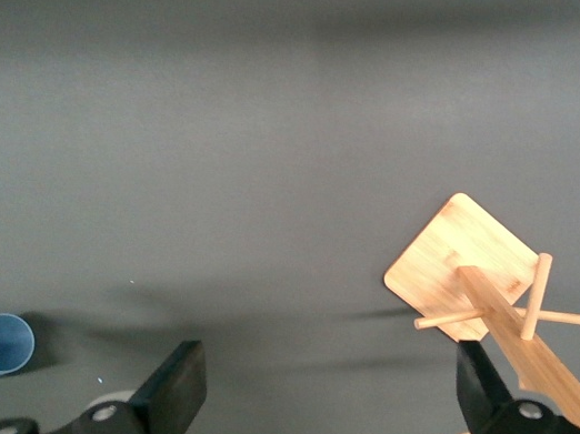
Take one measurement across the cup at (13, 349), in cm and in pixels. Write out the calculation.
True size ≈ 7.8 cm
Edges: (13, 314), (13, 373)
Apparent size = 373 - 314 = 59 px
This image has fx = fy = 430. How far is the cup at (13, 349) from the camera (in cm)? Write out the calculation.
Depth = focal length · true size / apparent size = 430 · 7.8 / 59 = 56.8 cm
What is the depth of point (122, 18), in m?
0.555
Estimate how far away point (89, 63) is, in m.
0.562
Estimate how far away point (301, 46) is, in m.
0.558
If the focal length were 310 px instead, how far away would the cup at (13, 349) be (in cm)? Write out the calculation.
Depth = focal length · true size / apparent size = 310 · 7.8 / 59 = 41.0 cm
